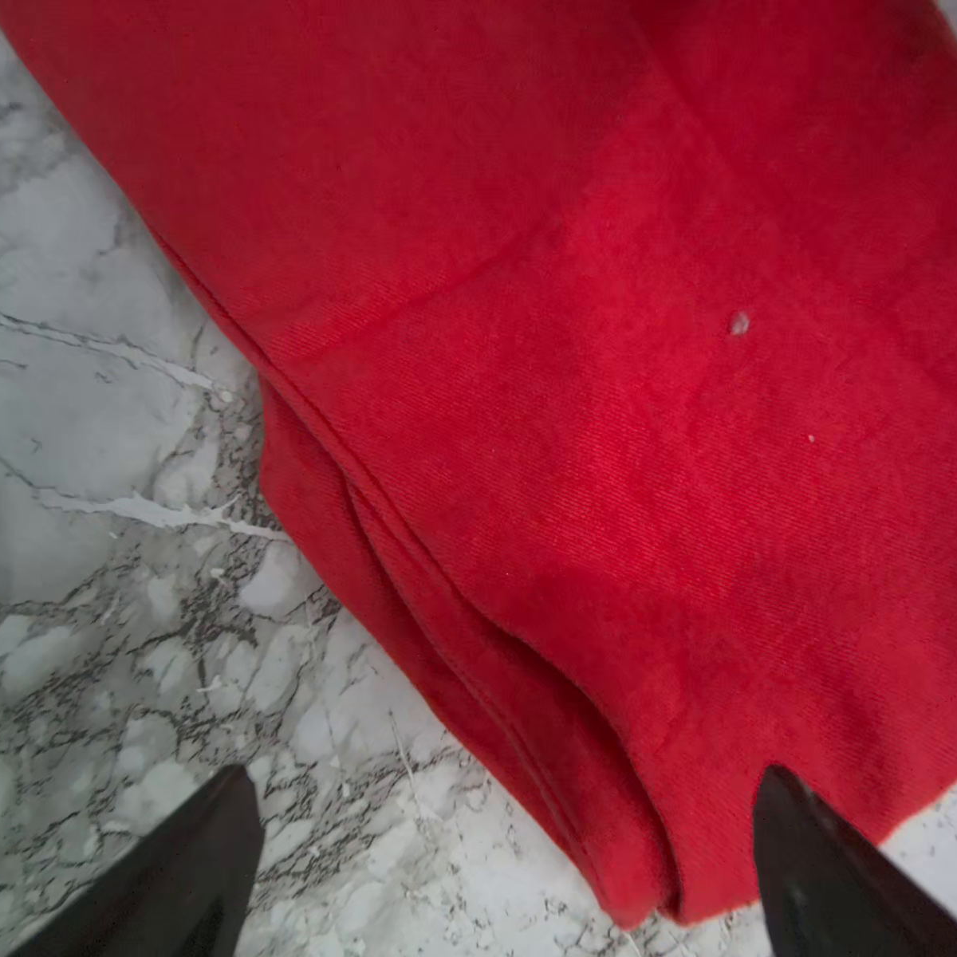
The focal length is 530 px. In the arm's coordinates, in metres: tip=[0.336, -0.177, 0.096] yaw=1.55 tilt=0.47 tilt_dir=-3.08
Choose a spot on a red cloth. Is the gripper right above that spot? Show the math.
Red cloth: at (696, 553)
Going straight down, the gripper lands at: (502, 667)
Offset right in the picture ≈ 0.060 m
Offset up in the picture ≈ 0.031 m
Picture right, in the arm's axes = (cos(yaw), sin(yaw)) = (cos(1.55), sin(1.55)) = (0.021, 1.000)
Picture up, in the arm's axes = (-sin(yaw), cos(yaw)) = (-1.000, 0.021)
Move = offset right × picture right + offset up × picture up = 0.060 × (0.021, 1.000) + 0.031 × (-1.000, 0.021) = (-0.030, 0.061) m
New position = tip + move = (0.336, -0.177) + (-0.030, 0.061) = (0.306, -0.116) m
Distance to move = √((-0.030)² + 0.061²) = 0.068 m
Lined up (within 0.02 m)? 0.068 ≥ 0.02, so no
